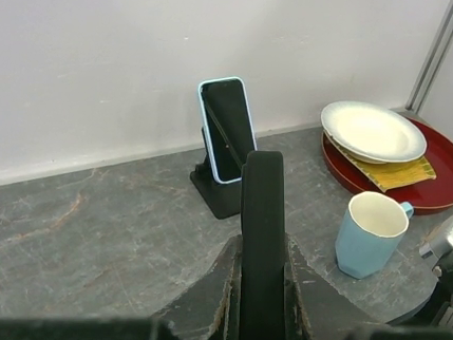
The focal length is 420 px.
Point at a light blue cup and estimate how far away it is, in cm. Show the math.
Pixel: (375, 222)
Endpoints: (356, 277), (385, 196)
Apparent size = sqrt((385 - 356)^2 + (277 - 196)^2) = 86 px
Actual size ≈ 12.2 cm
Distance from the camera = focal length * actual size / apparent size = 420 * 12.2 / 86 = 59.6 cm
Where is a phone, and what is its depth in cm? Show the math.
Pixel: (227, 124)
Endpoints: (218, 79), (237, 181)
Apparent size = sqrt((237 - 218)^2 + (181 - 79)^2) = 104 px
Actual size ≈ 15.1 cm
Distance from the camera = focal length * actual size / apparent size = 420 * 15.1 / 104 = 61.0 cm
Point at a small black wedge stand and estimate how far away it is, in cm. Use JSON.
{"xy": [223, 197], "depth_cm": 67.6}
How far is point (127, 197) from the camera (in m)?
0.657
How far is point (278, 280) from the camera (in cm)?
11.0
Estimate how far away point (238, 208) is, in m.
0.665
